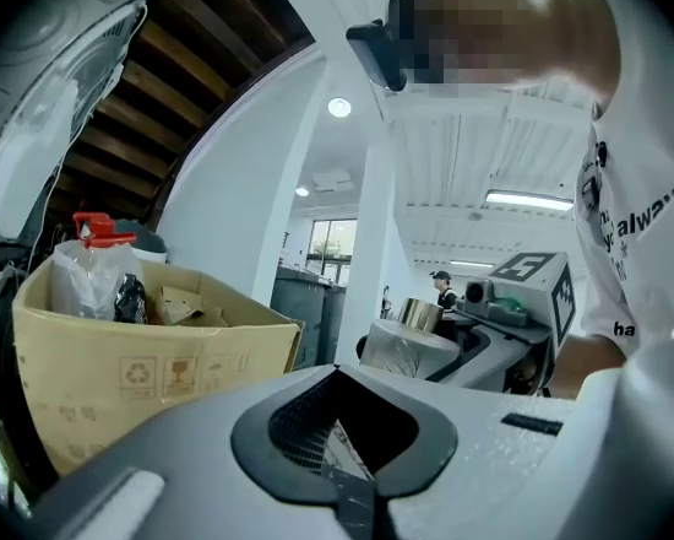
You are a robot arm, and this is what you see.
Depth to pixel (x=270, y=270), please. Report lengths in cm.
66 centimetres
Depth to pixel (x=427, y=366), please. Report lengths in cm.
10 centimetres
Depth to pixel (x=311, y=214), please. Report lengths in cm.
415 centimetres
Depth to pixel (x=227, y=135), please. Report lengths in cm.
112 centimetres
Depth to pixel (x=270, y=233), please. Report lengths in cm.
65 centimetres
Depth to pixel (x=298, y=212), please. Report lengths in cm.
430 centimetres
